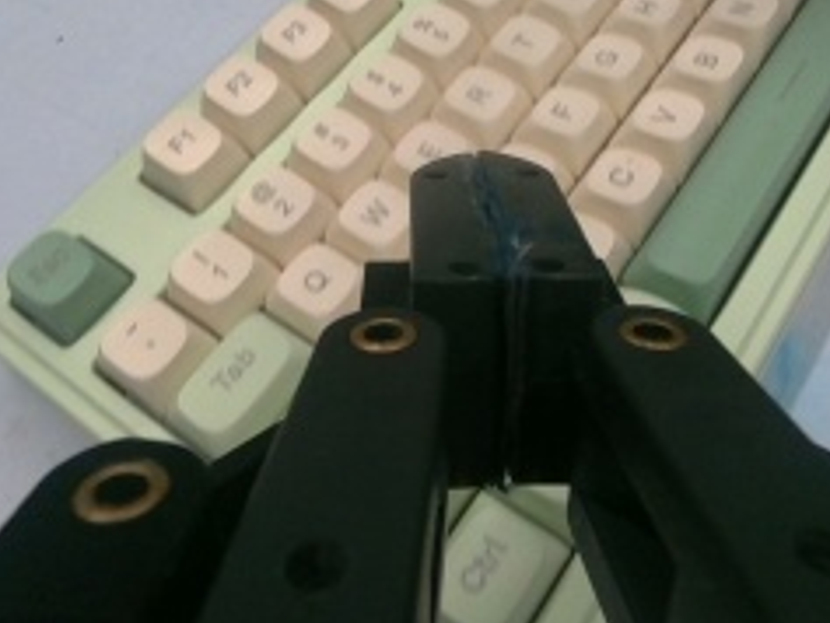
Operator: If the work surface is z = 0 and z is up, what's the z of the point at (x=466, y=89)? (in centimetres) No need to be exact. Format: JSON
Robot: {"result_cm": 3}
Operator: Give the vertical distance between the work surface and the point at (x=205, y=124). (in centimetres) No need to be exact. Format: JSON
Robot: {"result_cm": 4}
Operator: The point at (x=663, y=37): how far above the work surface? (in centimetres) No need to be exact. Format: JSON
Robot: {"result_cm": 3}
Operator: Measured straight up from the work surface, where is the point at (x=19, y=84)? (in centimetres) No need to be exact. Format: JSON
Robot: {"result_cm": 0}
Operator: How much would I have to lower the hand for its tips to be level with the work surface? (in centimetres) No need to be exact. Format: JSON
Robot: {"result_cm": 6}
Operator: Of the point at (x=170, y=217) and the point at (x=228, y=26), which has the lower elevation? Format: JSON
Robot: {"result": "point at (x=228, y=26)"}
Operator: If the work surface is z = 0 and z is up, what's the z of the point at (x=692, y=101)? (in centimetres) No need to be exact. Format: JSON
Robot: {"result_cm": 3}
